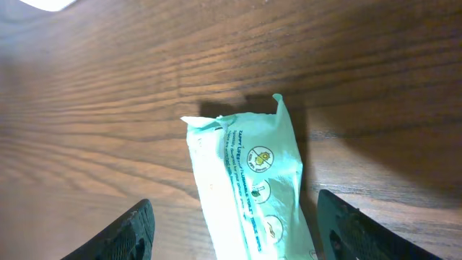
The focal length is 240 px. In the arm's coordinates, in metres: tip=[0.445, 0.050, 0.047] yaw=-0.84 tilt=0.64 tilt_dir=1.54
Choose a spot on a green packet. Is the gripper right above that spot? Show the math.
Green packet: at (247, 166)
Going straight down, the gripper lands at: (254, 197)
Offset right in the picture ≈ -0.003 m
Offset up in the picture ≈ 0.016 m
Picture right, in the arm's axes = (cos(yaw), sin(yaw)) = (cos(-0.84), sin(-0.84)) = (0.667, -0.745)
Picture up, in the arm's axes = (-sin(yaw), cos(yaw)) = (0.745, 0.667)
Move = offset right × picture right + offset up × picture up = -0.003 × (0.667, -0.745) + 0.016 × (0.745, 0.667) = (0.010, 0.013) m
New position = tip + move = (0.445, 0.050) + (0.010, 0.013) = (0.455, 0.063) m
Distance to move = √(0.010² + 0.013²) = 0.016 m
Lined up (within 0.02 m)? 0.016 < 0.02, so yes
